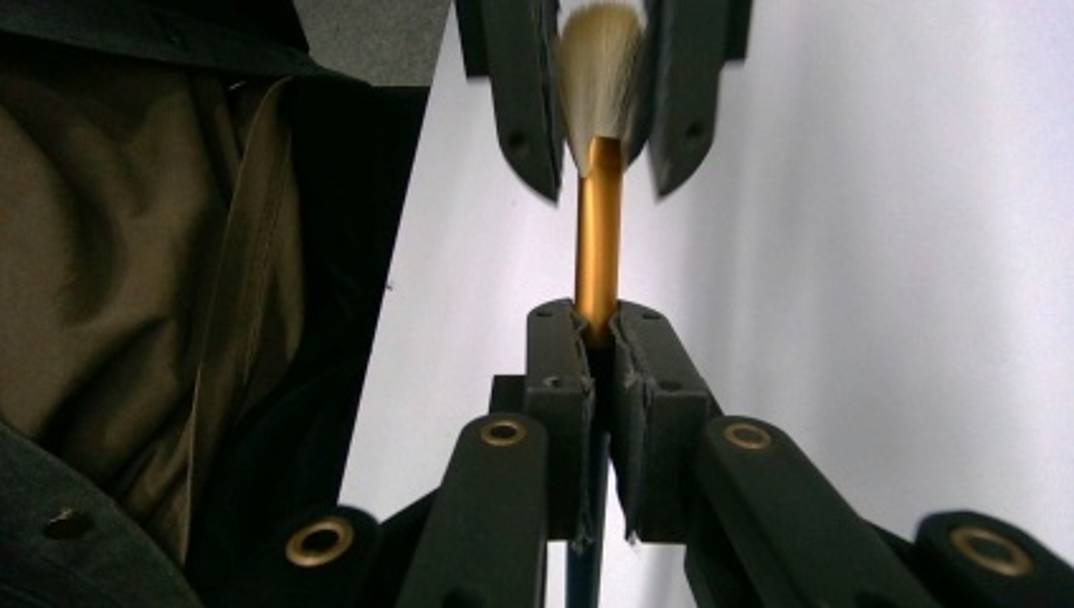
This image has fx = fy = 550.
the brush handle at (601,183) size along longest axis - 0.036 meters
